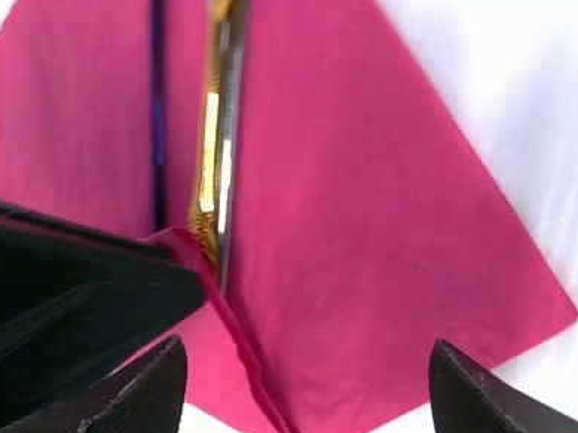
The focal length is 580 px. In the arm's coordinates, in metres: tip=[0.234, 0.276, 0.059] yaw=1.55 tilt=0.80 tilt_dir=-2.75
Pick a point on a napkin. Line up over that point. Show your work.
Napkin: at (382, 246)
Spot straight below the gripper: (361, 319)
Error right in the picture ≈ 0.006 m
Error up in the picture ≈ 0.024 m
Picture right, in the arm's axes = (cos(yaw), sin(yaw)) = (cos(1.55), sin(1.55)) = (0.021, 1.000)
Picture up, in the arm's axes = (-sin(yaw), cos(yaw)) = (-1.000, 0.021)
Move = error right × picture right + error up × picture up = 0.006 × (0.021, 1.000) + 0.024 × (-1.000, 0.021) = (-0.024, 0.007) m
New position = tip + move = (0.234, 0.276) + (-0.024, 0.007) = (0.210, 0.283) m
Distance to move = √((-0.024)² + 0.007²) = 0.025 m
Lined up to begin with (within 0.02 m)? 0.025 ≥ 0.02, so no
